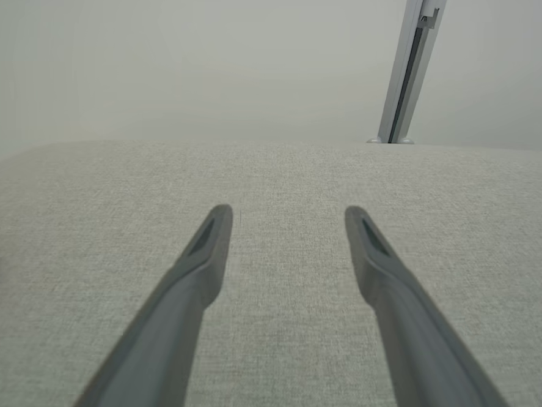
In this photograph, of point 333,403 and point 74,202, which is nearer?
point 333,403

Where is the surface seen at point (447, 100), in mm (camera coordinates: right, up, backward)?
(381, 224, -605)

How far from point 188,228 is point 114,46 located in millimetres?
514

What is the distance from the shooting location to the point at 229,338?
162 mm

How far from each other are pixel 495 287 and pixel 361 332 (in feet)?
0.312

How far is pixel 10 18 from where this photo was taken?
1.776ft

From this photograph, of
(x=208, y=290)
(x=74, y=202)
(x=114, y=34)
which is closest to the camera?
(x=208, y=290)

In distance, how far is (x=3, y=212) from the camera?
0.262 m

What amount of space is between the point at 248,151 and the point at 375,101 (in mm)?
395

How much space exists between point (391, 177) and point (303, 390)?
210 millimetres

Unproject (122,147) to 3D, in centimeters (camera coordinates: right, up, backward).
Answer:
(-17.8, 6.8, -37.4)

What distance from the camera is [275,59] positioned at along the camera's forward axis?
0.571m

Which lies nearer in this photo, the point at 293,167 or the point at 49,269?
the point at 49,269

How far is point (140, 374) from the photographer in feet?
0.186

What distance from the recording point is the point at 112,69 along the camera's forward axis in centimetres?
59.2

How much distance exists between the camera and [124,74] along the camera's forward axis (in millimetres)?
596

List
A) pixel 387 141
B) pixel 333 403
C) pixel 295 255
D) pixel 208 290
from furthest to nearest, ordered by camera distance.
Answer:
pixel 387 141, pixel 295 255, pixel 333 403, pixel 208 290

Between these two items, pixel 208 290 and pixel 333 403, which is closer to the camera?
pixel 208 290

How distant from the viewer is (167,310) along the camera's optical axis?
0.068m

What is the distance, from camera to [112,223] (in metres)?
0.240

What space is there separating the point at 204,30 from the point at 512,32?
0.593 m

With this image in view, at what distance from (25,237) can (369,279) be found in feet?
0.846

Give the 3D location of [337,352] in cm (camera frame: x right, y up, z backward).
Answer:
(3.4, -7.7, -15.2)
